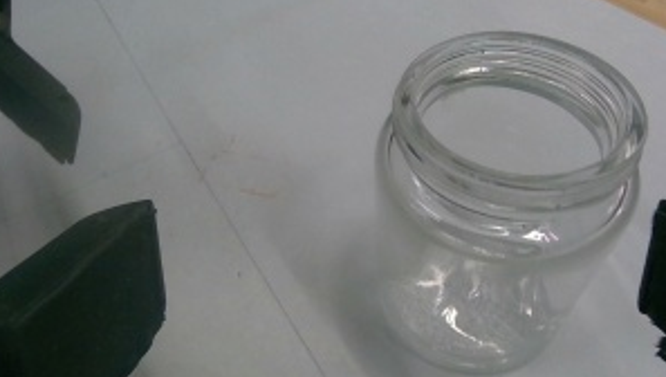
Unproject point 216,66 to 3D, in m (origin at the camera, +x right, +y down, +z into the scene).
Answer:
(-0.074, -0.079, 0.317)

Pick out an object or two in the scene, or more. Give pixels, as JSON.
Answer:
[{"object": "jar", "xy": [507, 212]}]

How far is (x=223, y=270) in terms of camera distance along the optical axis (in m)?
0.217

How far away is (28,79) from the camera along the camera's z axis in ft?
0.521

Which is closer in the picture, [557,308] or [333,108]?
[557,308]

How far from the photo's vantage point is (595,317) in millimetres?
188

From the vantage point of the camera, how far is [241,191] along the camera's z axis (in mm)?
246

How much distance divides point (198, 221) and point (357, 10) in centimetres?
20.2

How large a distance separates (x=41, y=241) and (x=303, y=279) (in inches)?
5.05

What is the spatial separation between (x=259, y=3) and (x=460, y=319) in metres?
0.278

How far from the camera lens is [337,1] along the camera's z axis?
1.182ft

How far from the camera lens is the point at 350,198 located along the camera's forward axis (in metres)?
0.238

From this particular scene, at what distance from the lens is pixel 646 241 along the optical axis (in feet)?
0.680

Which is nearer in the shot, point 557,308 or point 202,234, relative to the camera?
point 557,308

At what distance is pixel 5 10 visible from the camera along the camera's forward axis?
177 millimetres

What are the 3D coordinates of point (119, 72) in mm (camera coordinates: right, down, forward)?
(-137, -74, 320)

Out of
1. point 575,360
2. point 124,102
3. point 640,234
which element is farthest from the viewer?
point 124,102
